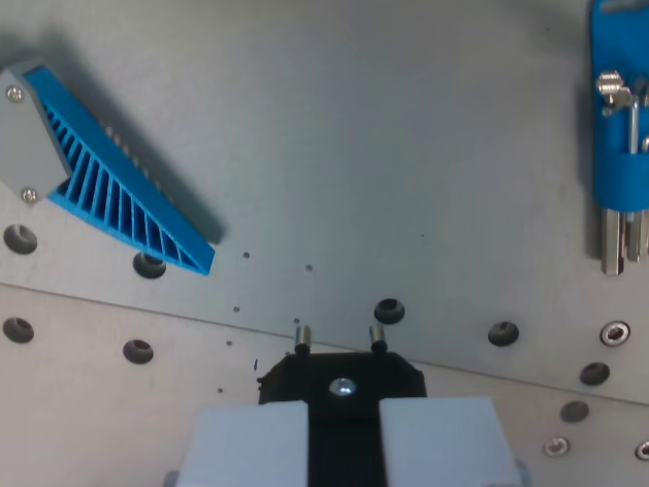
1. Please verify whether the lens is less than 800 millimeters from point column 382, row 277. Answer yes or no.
Yes
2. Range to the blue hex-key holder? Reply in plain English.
The blue hex-key holder lies at roughly 293 millimeters from the camera.
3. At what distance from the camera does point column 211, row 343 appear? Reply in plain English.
The distance from the camera to point column 211, row 343 comes out to 374 millimeters.
